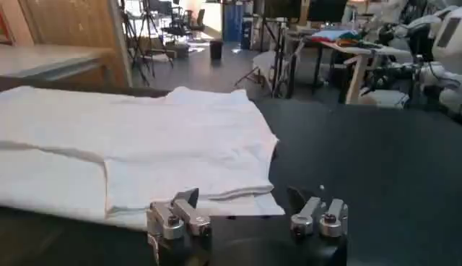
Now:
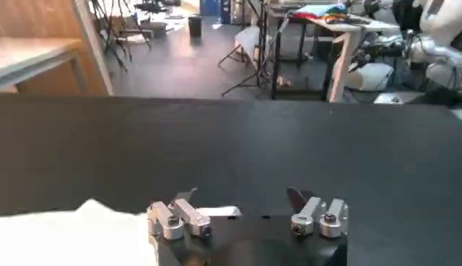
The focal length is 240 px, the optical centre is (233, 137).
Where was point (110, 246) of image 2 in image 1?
[128, 181]
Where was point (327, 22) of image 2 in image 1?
[339, 45]
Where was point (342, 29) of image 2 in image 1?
[353, 51]
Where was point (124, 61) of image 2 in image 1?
[147, 76]
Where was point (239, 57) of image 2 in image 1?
[256, 78]
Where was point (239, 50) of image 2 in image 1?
[256, 72]
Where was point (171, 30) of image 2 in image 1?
[193, 52]
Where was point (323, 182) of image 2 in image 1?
[313, 155]
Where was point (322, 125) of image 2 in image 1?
[320, 118]
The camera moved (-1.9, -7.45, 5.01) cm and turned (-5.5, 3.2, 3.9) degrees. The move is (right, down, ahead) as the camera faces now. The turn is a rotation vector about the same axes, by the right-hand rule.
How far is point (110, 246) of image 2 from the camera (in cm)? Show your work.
Match in image 1: (128, 181)
Lens distortion: small
Corrected for the turn = (128, 181) rotated by (5.5, -3.2, -3.9) degrees = (116, 166)
Parallax in y = 166 - 246 = -80 px
Pixels from centre = 166 - 137 = 29 px
Depth = (focal length * move down - pixels from centre * move ahead) / parallax = (240 * (-7.45) - 29 * 5.01) / (-80) = (-1788 - 145.29) / (-80) = -1933.29 / (-80) = 24.2 cm
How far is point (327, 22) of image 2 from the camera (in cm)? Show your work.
Match in image 1: (339, 45)
Lens distortion: small
Corrected for the turn = (339, 45) rotated by (5.5, -3.2, -3.9) degrees = (320, 13)
Parallax in y = 13 - 22 = -9 px, too small to triangulate
Depth ~ 139.6 cm
